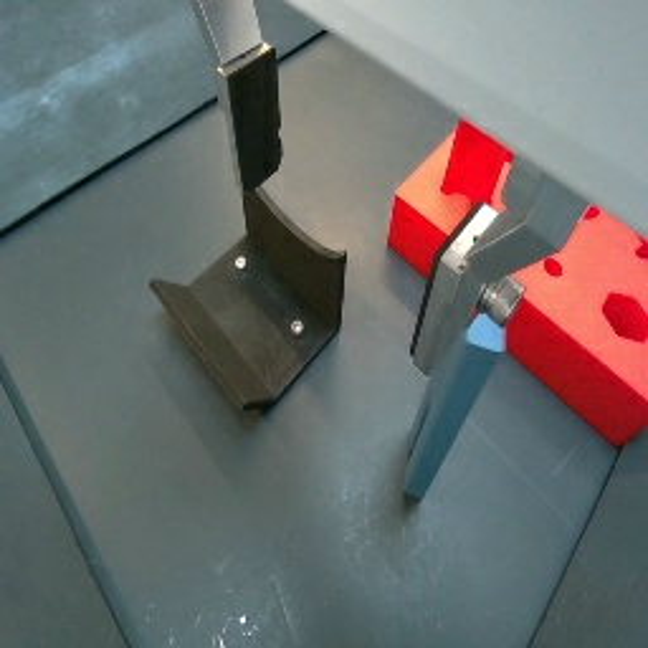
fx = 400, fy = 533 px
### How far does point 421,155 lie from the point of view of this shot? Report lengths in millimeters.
Approx. 451 mm

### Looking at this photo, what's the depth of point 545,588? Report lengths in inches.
Approx. 10.3 in

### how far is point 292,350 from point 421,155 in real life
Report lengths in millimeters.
Approx. 245 mm

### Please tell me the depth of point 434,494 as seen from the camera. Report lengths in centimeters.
Approx. 28.7 cm

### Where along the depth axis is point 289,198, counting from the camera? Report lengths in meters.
Approx. 0.418 m

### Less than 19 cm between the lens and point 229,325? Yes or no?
No

